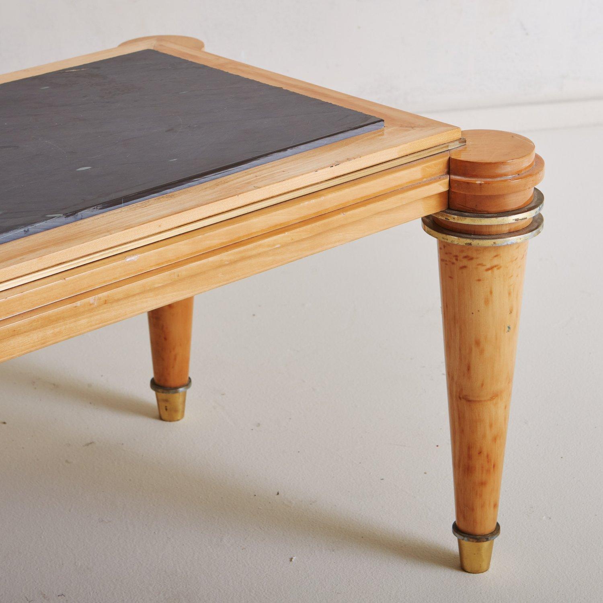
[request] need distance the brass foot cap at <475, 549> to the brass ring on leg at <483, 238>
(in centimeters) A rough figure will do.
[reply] 37 cm
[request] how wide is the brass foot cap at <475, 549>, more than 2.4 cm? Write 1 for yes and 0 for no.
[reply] 1
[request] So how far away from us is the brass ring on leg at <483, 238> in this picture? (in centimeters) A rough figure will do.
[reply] 119 cm
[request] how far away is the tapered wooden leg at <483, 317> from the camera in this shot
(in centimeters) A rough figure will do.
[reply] 124 cm
